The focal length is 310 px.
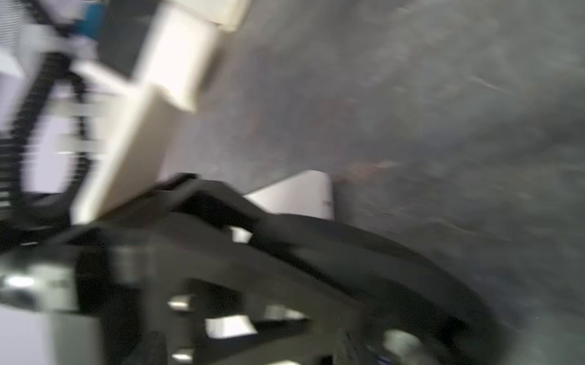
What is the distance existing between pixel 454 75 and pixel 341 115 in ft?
0.232

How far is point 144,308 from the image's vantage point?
0.330 ft

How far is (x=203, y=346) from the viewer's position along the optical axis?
0.109 meters

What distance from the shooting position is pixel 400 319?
4.35 inches

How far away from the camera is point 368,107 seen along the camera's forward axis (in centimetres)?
18.8

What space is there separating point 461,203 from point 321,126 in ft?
0.344

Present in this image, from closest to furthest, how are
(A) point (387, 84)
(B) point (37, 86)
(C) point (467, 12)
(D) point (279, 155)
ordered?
1. (B) point (37, 86)
2. (C) point (467, 12)
3. (A) point (387, 84)
4. (D) point (279, 155)

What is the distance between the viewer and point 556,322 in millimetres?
112

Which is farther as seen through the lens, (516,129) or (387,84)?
(387,84)

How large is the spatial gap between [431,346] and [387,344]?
0.044 feet

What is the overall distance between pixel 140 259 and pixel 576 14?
16.5 cm

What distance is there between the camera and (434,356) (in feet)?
0.365

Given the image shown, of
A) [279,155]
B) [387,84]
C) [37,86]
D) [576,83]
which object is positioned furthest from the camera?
[279,155]

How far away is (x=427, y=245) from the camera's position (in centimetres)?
14.9

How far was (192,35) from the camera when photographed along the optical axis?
0.093 m

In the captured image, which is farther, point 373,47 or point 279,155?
point 279,155

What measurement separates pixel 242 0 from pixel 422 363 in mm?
376

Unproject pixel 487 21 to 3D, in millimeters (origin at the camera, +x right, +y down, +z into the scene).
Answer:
(79, -63, 140)

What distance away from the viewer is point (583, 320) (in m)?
0.107

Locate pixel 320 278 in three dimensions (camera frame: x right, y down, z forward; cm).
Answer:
(0.9, 3.1, 11.3)

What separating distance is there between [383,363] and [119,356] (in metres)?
0.090

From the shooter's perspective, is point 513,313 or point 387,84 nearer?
point 513,313

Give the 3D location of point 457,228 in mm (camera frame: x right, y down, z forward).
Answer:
(66, 17, 140)
